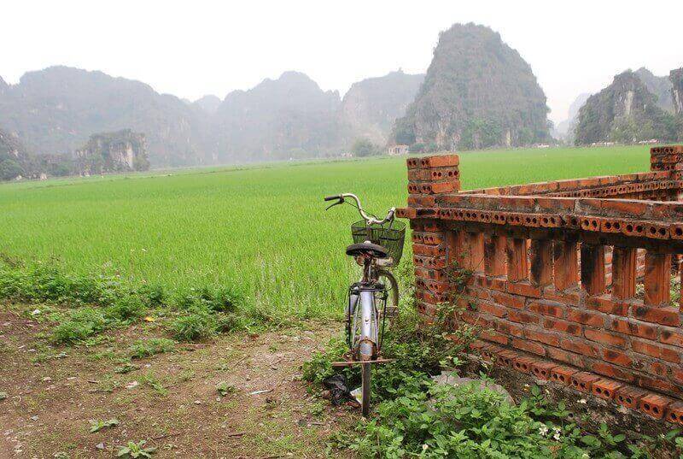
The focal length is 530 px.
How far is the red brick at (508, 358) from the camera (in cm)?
300.6
